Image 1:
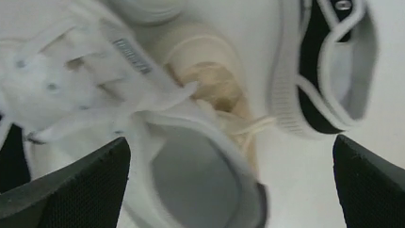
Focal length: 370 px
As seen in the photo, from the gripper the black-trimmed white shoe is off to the right.
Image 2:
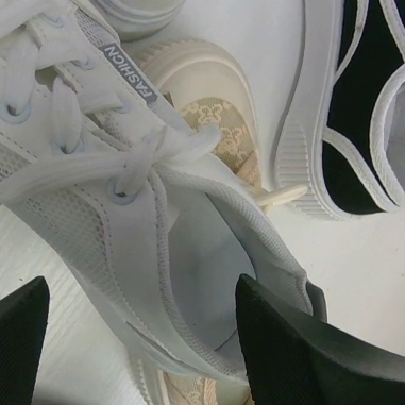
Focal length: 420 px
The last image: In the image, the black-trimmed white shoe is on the right.
